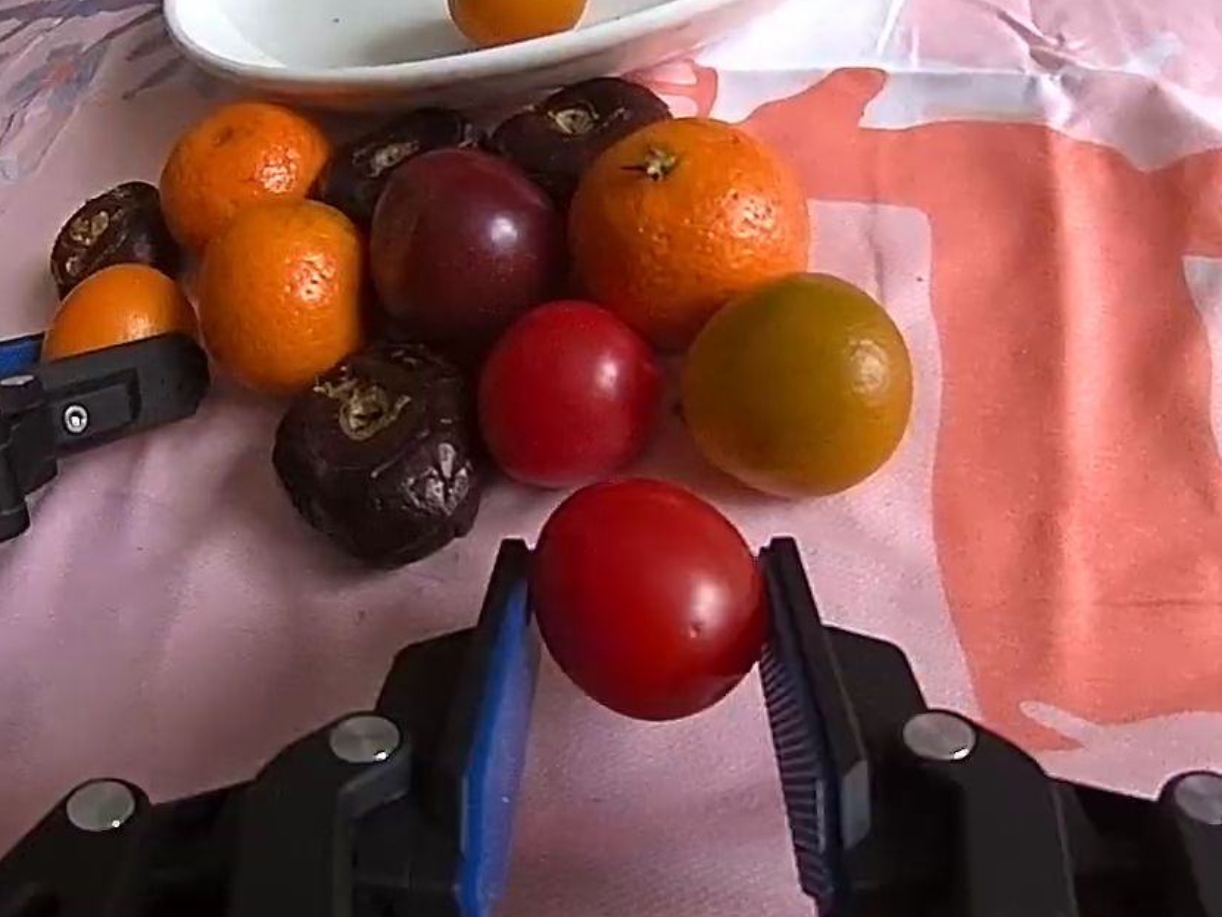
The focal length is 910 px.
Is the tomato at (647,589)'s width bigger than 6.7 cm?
No.

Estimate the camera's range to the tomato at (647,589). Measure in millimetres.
103

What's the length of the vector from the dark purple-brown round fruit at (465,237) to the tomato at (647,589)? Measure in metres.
0.081

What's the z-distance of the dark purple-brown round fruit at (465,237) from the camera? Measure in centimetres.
16.0

